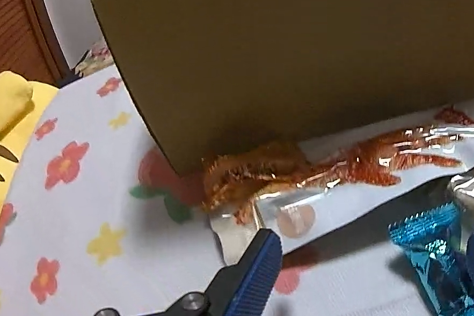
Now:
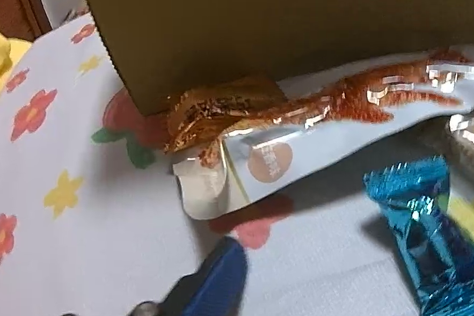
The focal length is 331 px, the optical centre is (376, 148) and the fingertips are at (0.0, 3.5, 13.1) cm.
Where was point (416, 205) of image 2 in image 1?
[432, 247]
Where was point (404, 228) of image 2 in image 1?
[424, 266]
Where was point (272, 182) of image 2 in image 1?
[299, 238]
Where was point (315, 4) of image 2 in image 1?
[329, 77]
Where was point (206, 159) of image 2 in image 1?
[241, 218]
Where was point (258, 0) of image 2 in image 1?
[279, 76]
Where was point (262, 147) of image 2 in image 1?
[288, 208]
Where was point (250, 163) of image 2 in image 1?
[279, 221]
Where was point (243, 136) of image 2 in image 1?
[272, 199]
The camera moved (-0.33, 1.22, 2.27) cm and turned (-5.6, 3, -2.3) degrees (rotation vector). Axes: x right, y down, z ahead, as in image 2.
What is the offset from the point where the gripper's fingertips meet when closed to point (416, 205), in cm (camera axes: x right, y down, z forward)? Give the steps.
In image 1: (432, 247)
Lens distortion: too large to triangulate
Depth by eye ≈ 11.6 cm
Right of the camera = (x - centre x) × depth / focal length = (416 - 376) × 11.6 / 331 = 1.4 cm
Down from the camera = (y - centre y) × depth / focal length = (205 - 148) × 11.6 / 331 = 2.0 cm
From the fingertips = (right, down, depth) - fingertips = (1.4, 2.0, 11.6) - (0.0, 3.5, 13.1) = (1.4, -1.5, -1.5) cm
Between the fingers? maybe
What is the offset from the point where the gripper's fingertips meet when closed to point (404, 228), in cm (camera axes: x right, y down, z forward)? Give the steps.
In image 1: (424, 266)
Lens distortion: too large to triangulate
Depth by eye ≈ 11.3 cm
Right of the camera = (x - centre x) × depth / focal length = (404 - 376) × 11.3 / 331 = 1.0 cm
Down from the camera = (y - centre y) × depth / focal length = (228 - 148) × 11.3 / 331 = 2.7 cm
From the fingertips = (right, down, depth) - fingertips = (1.0, 2.7, 11.3) - (0.0, 3.5, 13.1) = (1.0, -0.8, -1.8) cm
Between the fingers? maybe
